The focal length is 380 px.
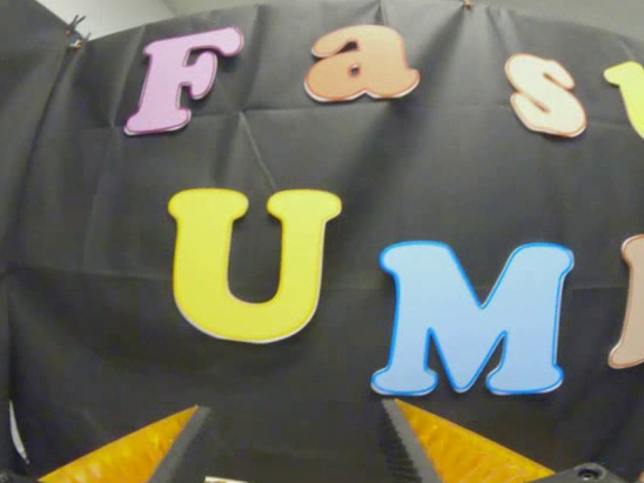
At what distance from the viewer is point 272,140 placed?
2.504ft

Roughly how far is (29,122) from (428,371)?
1.241 metres

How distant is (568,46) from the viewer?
0.661 meters

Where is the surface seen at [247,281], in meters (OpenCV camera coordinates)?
(-0.147, 0.090, 0.724)

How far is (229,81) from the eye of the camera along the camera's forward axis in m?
0.812

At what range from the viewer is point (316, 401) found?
0.661 meters

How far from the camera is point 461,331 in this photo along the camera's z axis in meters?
0.624

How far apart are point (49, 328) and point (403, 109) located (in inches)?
39.64

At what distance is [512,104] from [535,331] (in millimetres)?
516

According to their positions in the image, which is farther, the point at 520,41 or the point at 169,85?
the point at 169,85

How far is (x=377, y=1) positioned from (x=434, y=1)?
15.0 cm

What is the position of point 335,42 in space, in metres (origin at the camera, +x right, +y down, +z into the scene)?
(0.041, -0.538, 0.781)

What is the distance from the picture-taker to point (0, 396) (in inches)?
25.29

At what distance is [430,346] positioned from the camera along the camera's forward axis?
25.31 inches

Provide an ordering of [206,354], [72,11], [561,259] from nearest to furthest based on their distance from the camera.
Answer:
[561,259], [206,354], [72,11]

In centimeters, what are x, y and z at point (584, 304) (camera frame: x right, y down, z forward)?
(48.7, 12.9, 55.9)

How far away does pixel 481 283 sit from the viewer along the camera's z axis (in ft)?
2.081

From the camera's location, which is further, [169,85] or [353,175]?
[169,85]

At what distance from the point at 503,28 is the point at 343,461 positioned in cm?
116.5

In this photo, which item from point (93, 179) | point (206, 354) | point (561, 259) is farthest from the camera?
point (93, 179)

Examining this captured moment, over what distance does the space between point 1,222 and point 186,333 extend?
63.3cm

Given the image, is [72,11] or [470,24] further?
[72,11]

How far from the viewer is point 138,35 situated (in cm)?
88.6
